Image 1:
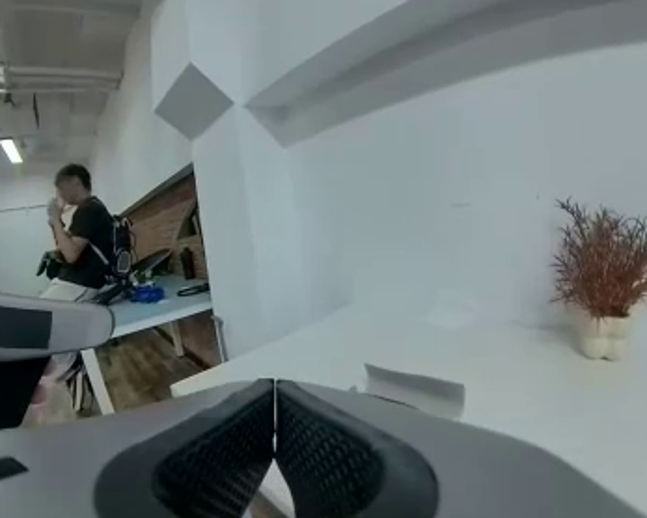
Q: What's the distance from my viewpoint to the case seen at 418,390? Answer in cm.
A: 38.1
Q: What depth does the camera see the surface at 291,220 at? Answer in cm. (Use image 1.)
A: 102.6
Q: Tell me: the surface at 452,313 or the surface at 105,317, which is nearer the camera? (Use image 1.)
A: surface at 105,317
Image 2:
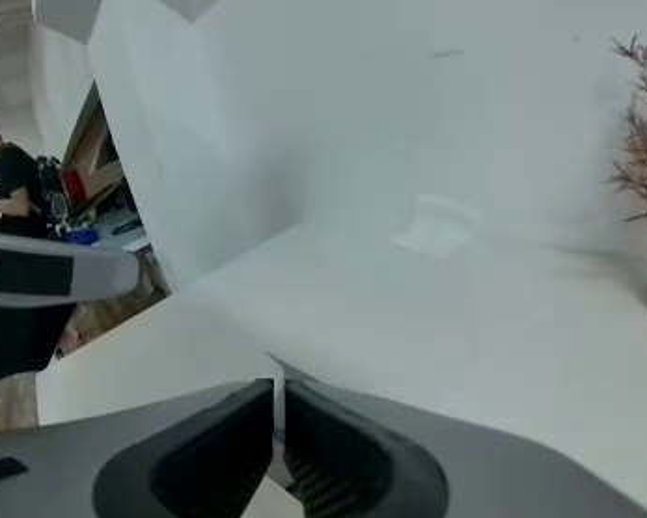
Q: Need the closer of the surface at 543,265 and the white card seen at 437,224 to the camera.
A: surface at 543,265
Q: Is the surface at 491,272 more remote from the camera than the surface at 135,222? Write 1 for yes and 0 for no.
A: 0
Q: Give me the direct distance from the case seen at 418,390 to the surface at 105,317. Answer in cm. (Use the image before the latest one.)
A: 39.2
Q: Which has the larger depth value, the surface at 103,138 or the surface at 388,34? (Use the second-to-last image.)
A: surface at 103,138
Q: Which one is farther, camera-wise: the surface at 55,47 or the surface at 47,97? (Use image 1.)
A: surface at 47,97
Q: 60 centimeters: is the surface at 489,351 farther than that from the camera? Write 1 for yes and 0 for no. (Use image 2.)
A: 0
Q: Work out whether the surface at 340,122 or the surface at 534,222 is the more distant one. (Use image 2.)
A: surface at 340,122
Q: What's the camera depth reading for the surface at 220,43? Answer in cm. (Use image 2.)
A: 53.7
